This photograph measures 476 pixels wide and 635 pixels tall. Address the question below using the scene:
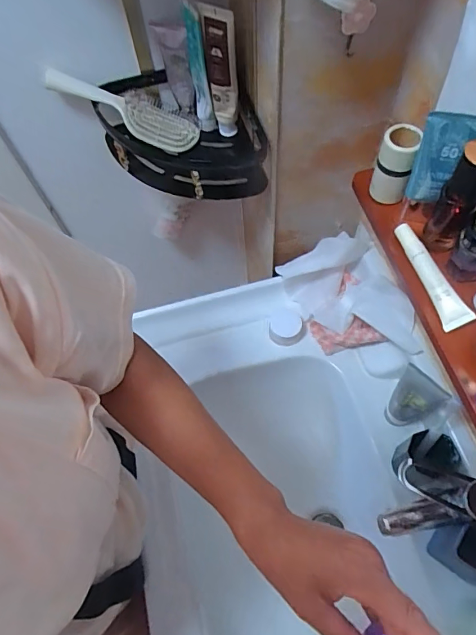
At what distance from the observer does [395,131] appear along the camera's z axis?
0.43m

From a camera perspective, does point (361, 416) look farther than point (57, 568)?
Yes

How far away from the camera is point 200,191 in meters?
0.60

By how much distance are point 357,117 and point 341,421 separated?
1.448ft

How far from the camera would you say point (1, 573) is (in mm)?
256

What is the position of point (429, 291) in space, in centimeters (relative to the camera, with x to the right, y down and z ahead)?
(18.6, -2.5, 41.8)

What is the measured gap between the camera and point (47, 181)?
725mm

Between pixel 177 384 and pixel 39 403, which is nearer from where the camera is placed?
pixel 39 403

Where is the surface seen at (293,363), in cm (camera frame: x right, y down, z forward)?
(8.9, 7.5, 69.5)

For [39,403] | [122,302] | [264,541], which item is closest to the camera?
[39,403]

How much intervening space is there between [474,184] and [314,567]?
1.078 ft

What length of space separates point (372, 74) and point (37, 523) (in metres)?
0.55

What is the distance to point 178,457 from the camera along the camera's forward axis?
383mm

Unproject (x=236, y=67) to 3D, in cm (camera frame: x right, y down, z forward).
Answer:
(-0.2, -32.9, 56.8)

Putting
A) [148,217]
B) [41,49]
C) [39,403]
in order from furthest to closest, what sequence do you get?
[148,217], [41,49], [39,403]

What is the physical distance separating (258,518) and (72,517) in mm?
134

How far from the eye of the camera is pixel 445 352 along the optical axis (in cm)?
40.9

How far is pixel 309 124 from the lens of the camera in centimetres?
53.0

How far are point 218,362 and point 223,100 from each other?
39.8cm

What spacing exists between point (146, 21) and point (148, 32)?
0.043ft

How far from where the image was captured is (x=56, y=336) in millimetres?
291

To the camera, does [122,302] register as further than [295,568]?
Yes

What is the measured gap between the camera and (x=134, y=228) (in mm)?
834
